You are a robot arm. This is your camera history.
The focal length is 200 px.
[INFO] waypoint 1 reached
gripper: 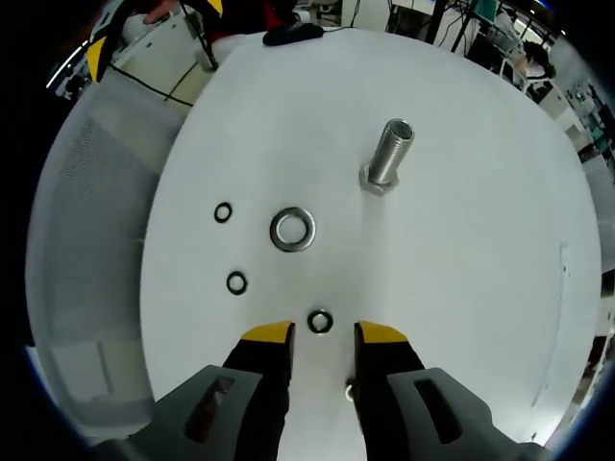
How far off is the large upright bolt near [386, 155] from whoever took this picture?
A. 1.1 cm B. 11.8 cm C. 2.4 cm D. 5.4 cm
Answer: B. 11.8 cm
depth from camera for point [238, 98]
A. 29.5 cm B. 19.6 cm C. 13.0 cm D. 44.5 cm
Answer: B. 19.6 cm
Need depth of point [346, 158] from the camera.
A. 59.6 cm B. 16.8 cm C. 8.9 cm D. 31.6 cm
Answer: B. 16.8 cm
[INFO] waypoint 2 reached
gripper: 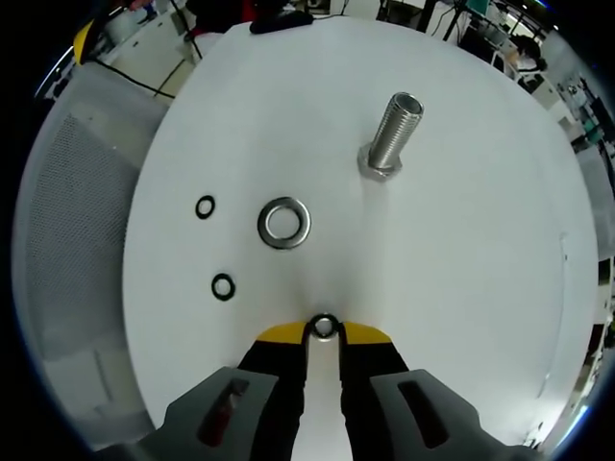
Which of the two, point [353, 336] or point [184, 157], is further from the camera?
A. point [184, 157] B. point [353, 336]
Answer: A. point [184, 157]
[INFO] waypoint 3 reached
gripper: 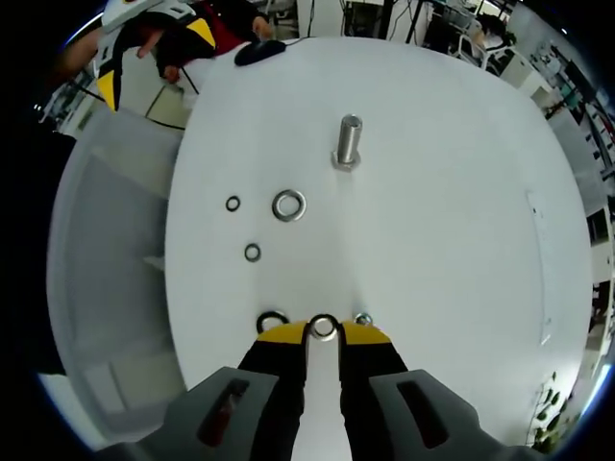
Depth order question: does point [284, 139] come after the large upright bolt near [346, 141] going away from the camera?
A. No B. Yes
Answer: B. Yes
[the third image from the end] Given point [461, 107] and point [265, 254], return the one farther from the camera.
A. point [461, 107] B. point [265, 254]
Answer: A. point [461, 107]
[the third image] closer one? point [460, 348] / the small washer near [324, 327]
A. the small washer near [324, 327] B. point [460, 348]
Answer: A. the small washer near [324, 327]
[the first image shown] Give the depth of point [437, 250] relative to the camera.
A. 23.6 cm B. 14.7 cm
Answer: B. 14.7 cm
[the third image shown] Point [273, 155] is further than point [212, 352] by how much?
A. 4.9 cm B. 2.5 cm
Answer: A. 4.9 cm
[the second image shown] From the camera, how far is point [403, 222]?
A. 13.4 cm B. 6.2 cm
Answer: A. 13.4 cm
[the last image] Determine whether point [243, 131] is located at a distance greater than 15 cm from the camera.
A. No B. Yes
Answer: B. Yes
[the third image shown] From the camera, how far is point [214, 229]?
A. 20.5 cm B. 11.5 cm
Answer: A. 20.5 cm
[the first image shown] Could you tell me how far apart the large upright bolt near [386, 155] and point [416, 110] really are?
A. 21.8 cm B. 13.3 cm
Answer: B. 13.3 cm
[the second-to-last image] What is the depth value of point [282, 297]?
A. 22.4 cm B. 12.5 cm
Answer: B. 12.5 cm
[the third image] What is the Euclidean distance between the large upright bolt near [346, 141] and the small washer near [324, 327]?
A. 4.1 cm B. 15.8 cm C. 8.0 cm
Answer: B. 15.8 cm
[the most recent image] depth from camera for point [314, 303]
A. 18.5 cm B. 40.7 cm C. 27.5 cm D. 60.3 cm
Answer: A. 18.5 cm
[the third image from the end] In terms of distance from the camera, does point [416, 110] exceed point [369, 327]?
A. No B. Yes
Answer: B. Yes
